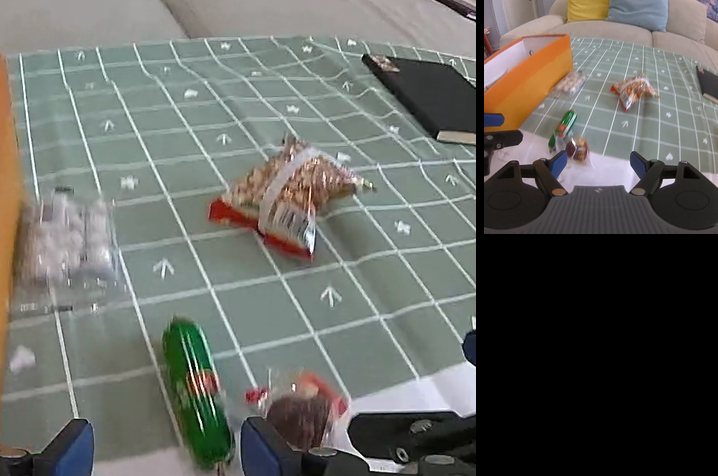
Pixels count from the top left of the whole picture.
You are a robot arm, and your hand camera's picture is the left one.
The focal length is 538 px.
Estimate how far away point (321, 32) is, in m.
0.673
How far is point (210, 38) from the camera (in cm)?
66.0
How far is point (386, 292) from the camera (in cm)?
32.5
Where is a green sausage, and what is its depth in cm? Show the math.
Pixel: (196, 391)
Opposite edges: (172, 402), (218, 388)
Size in the image = sqrt((218 - 172)^2 + (402 - 388)^2) = 48 px
True size: about 2.4 cm
Depth = focal length * true size / size in the image = 538 * 2.4 / 48 = 26.9 cm
